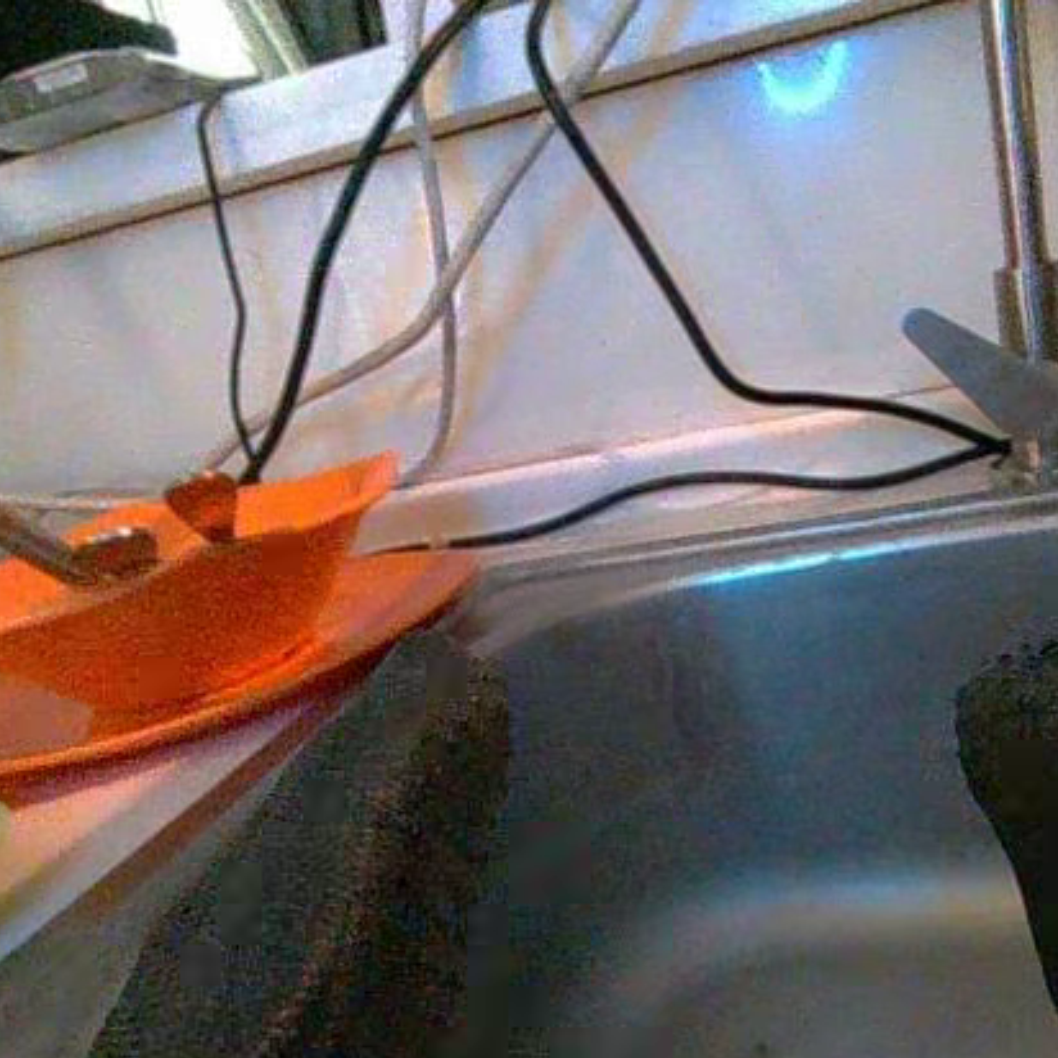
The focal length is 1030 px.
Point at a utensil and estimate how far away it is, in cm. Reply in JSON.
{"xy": [206, 499], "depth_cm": 30.0}
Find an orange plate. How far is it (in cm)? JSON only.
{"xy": [1, 730], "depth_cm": 38.7}
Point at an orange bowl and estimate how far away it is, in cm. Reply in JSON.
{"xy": [168, 635], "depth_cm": 35.2}
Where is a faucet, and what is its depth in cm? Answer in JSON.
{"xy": [1018, 383], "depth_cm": 38.6}
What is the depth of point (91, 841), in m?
0.289
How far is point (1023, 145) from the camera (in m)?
0.385
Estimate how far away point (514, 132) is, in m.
0.469
